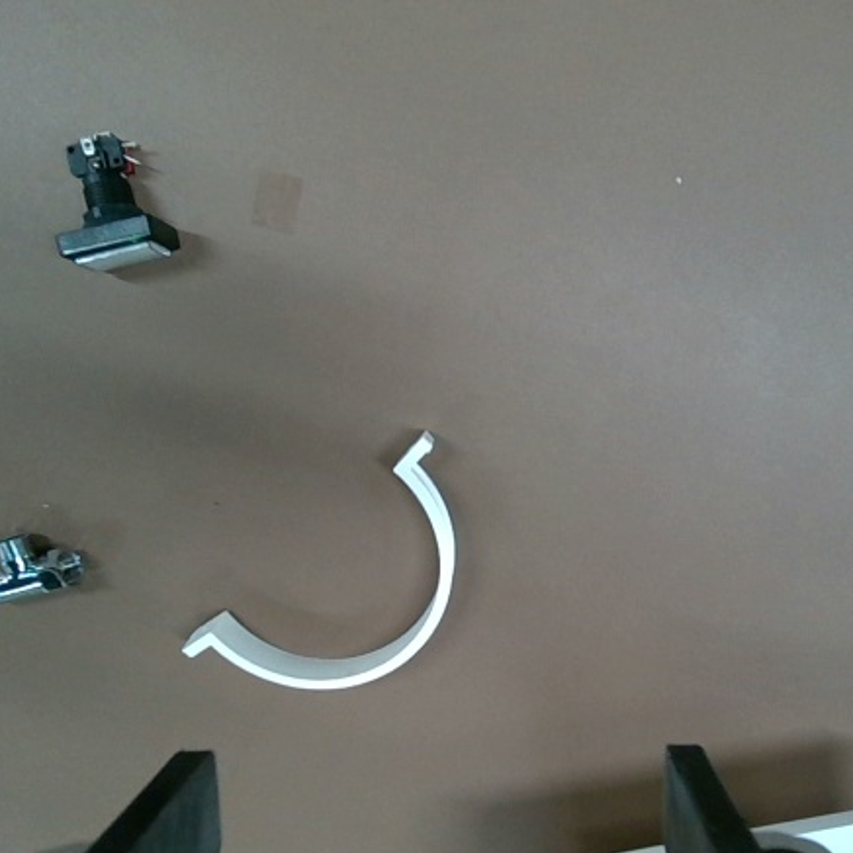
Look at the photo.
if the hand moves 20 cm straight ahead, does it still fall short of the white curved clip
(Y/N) Y
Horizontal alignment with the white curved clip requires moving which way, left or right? left
